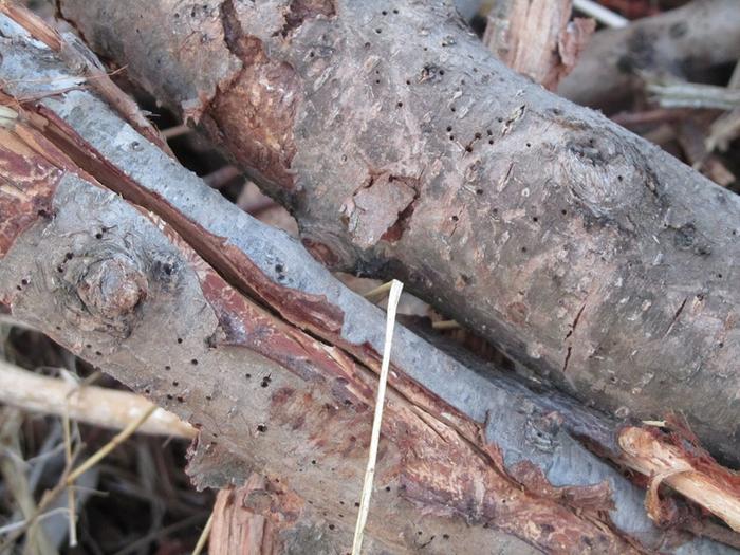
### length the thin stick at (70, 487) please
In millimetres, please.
Roughly 50 millimetres

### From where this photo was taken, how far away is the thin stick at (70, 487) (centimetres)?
Roughly 47.9 centimetres

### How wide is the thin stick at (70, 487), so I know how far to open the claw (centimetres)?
Roughly 0.2 centimetres

